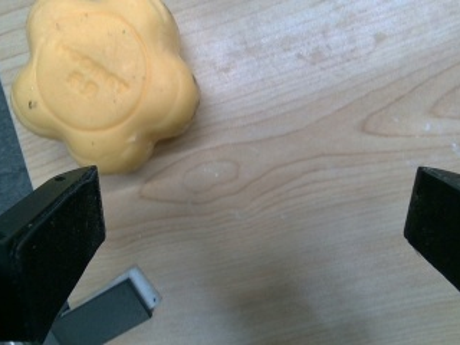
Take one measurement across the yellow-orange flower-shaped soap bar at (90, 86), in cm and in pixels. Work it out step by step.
True size ≈ 6.1 cm
Endpoints: (13, 86), (196, 86)
Size in pixels = 196 − 13 = 183 px
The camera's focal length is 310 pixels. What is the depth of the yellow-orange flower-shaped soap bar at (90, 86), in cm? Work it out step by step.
Distance = focal length × true size / size in pixels = 310 × 6.1 / 183 = 10.3 cm
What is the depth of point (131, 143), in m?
0.105
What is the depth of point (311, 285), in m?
0.135
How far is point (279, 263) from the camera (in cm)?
13.6
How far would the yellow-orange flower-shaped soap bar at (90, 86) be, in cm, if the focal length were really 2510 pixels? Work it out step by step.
Distance = focal length × true size / size in pixels = 2510 × 6.1 / 183 = 83.7 cm
